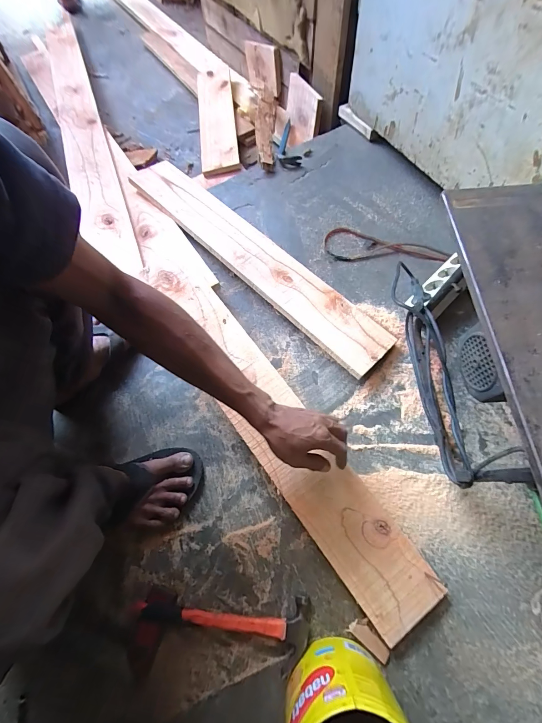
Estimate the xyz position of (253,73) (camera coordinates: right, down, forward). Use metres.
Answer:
(-0.057, -0.941, 1.033)

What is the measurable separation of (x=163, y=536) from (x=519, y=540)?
0.58 m

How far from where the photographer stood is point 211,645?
47.3 cm

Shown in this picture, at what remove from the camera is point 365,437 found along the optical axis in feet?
1.88

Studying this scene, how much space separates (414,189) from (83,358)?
82.7 cm

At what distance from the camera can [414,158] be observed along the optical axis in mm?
734

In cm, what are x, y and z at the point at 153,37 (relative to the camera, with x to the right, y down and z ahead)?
(-45.9, -125.7, 123.0)

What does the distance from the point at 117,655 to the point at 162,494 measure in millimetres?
232

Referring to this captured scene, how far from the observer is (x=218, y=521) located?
53.6 cm

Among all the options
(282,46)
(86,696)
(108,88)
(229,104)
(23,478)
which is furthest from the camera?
(108,88)

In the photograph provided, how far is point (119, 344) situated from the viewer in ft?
2.00

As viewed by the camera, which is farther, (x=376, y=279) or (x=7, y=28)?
(x=7, y=28)

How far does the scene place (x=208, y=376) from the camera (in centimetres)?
40.5

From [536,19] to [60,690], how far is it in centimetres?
120.4

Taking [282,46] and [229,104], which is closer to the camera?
[282,46]

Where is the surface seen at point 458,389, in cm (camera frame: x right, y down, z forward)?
(35.3, 5.4, 59.7)

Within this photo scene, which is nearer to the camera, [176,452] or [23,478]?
[23,478]

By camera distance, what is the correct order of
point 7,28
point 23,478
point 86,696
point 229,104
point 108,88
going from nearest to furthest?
point 23,478, point 86,696, point 229,104, point 108,88, point 7,28

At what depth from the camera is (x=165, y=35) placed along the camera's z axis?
3.943 feet

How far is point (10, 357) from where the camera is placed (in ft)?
1.17

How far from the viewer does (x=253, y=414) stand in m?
0.42

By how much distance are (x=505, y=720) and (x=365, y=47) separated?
1203 millimetres

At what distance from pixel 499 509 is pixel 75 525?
2.016 ft
